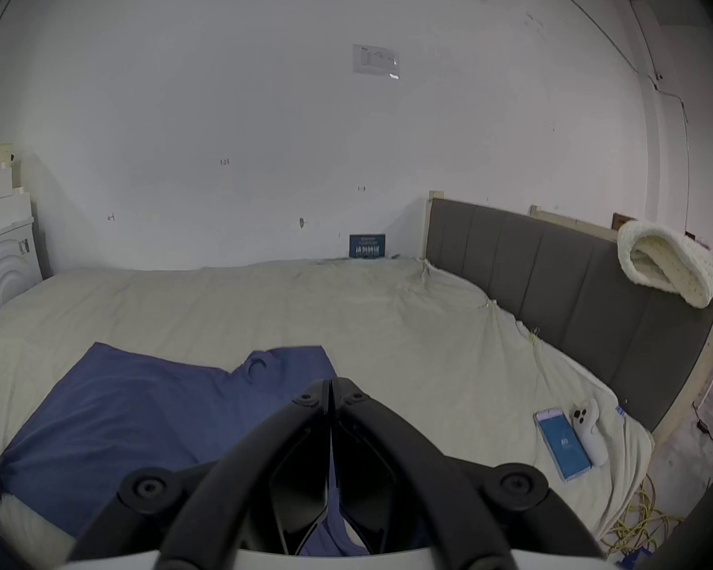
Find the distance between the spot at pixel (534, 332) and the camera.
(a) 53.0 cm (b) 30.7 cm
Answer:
(a)
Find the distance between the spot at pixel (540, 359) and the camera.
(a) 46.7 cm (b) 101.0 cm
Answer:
(a)
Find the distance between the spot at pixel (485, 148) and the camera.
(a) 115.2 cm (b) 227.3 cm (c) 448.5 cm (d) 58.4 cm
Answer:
(a)
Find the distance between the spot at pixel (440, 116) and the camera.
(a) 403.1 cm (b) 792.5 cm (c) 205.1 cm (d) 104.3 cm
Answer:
(d)
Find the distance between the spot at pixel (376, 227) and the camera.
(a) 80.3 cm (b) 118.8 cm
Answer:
(b)
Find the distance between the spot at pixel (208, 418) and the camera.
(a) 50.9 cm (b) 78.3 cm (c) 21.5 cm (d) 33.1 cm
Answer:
(d)
